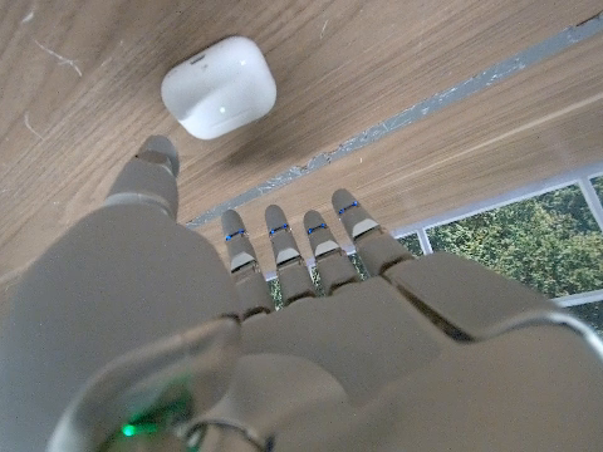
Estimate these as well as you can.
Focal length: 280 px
At what distance from the camera does the case appear? Reply in plain English. Maybe 0.143 m.
What's the span of the case along its longest direction? Reply in plain English. 0.056 m.
